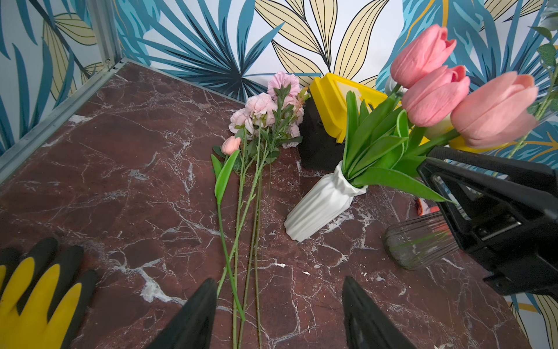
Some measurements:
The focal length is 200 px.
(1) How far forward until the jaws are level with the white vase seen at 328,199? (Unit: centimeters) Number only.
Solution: 18.5
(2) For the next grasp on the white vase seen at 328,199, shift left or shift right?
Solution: right
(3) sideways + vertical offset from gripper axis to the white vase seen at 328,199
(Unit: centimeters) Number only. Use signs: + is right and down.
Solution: [7.6, 7.8]
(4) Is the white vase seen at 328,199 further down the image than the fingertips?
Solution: no
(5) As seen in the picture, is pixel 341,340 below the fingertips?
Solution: yes
